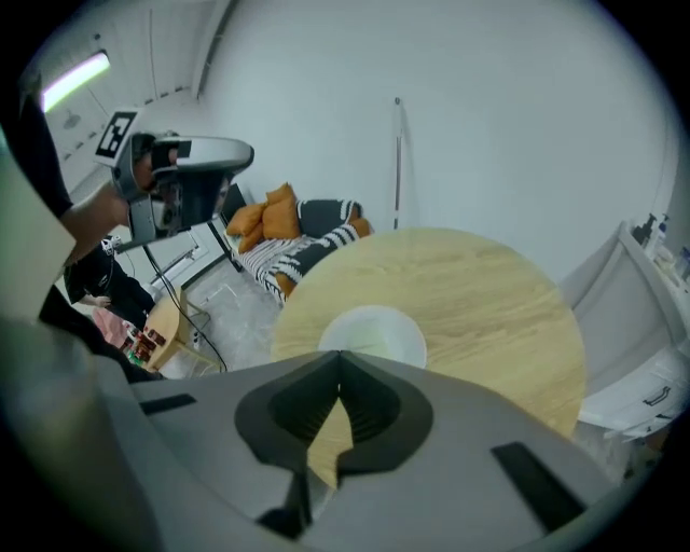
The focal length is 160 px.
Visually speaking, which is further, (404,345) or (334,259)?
(334,259)

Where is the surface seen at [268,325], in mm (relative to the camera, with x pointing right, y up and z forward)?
(-633, -432, 1272)

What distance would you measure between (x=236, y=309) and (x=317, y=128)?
1718 mm

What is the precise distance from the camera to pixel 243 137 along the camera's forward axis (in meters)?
1.277

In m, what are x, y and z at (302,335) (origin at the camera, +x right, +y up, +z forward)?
(-0.071, -0.106, 0.265)

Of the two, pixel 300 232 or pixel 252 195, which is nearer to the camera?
pixel 300 232

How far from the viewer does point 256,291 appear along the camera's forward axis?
1.632m

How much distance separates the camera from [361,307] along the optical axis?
0.283 metres

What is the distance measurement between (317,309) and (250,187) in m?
2.299

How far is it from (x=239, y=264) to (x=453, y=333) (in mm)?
2260

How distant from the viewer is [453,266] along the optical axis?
0.311 m

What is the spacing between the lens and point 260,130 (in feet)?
3.537

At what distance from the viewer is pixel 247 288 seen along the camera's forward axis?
1.712 m

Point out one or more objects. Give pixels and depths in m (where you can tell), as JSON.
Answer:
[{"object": "white cabinet", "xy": [637, 356]}, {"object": "plate", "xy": [371, 328], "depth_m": 0.245}, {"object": "table", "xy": [485, 291], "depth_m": 0.243}]

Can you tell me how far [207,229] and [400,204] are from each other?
2.618 meters

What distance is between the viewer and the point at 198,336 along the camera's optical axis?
51.38 inches

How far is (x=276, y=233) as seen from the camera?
54.95 inches

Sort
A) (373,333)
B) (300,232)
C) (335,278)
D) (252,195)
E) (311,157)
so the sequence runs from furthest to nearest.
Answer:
(252,195)
(300,232)
(311,157)
(335,278)
(373,333)
